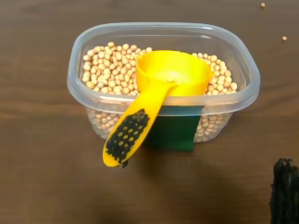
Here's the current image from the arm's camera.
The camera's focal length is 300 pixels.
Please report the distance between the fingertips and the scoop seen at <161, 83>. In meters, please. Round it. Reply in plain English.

My estimate: 0.15 m.

